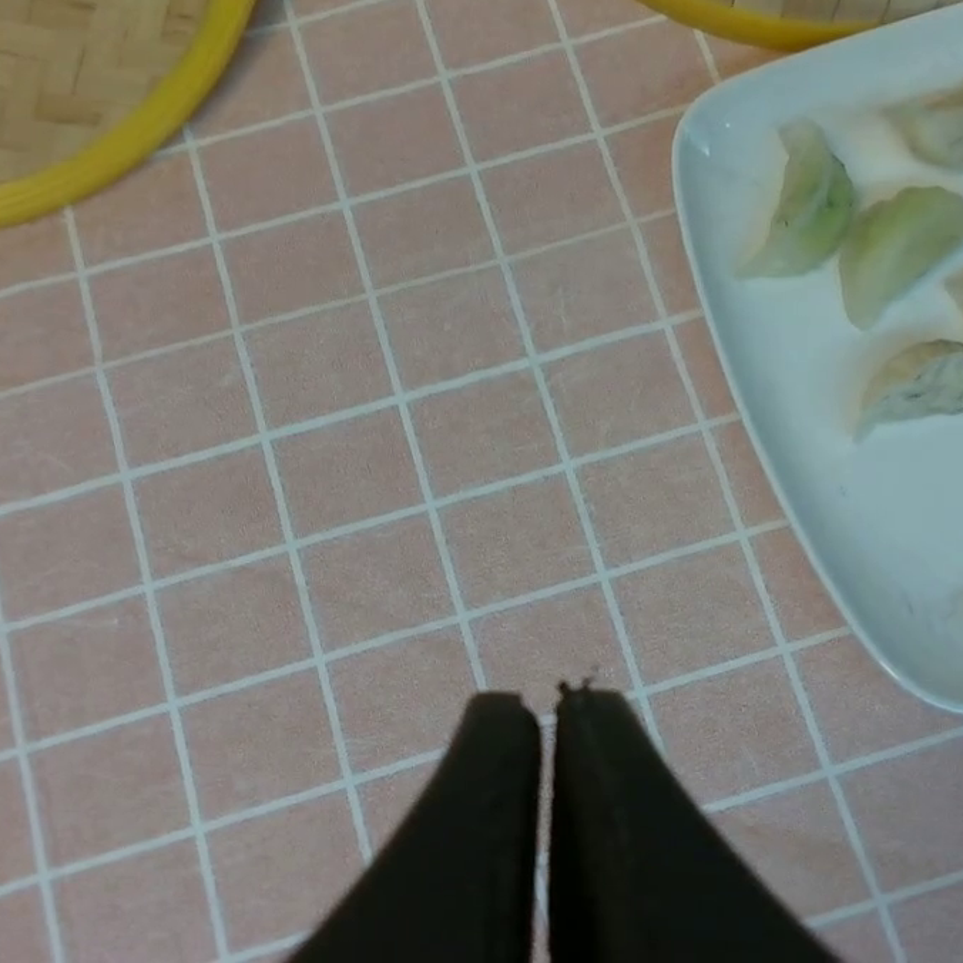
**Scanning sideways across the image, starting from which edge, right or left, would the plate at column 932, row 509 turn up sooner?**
right

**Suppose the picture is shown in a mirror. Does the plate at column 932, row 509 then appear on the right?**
no

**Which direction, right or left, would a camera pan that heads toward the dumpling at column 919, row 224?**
right

